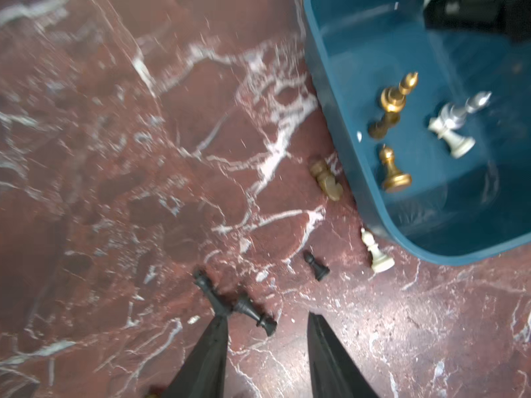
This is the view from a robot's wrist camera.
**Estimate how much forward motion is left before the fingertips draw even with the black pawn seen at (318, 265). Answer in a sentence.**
In the pointing direction, the distance still to close between the jaws and the black pawn seen at (318, 265) is 9.5 centimeters.

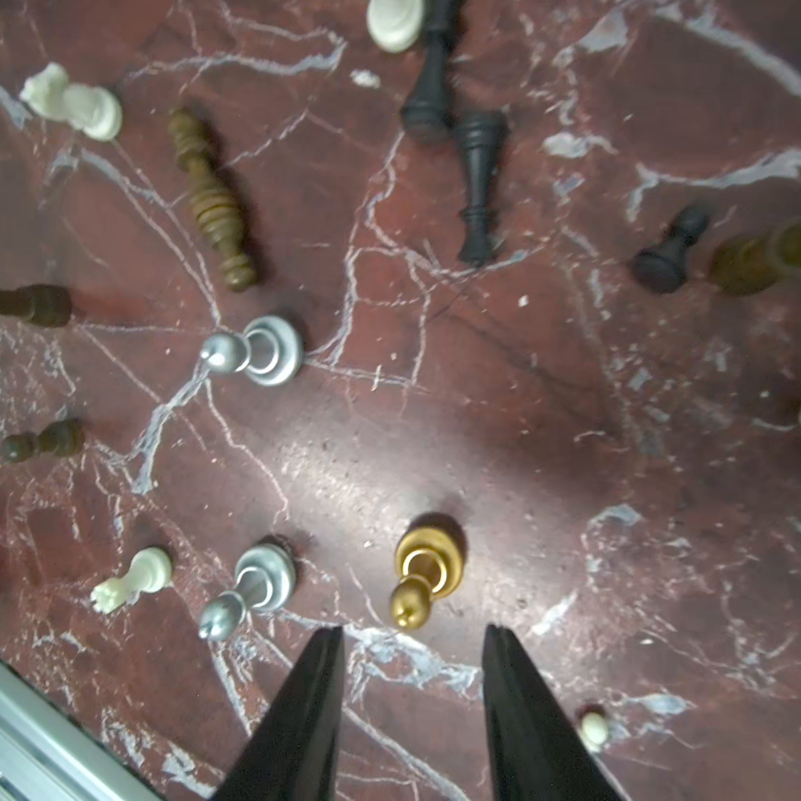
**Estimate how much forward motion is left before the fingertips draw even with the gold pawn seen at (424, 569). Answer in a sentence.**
In the pointing direction, the distance still to close between the jaws and the gold pawn seen at (424, 569) is 5.2 centimeters.

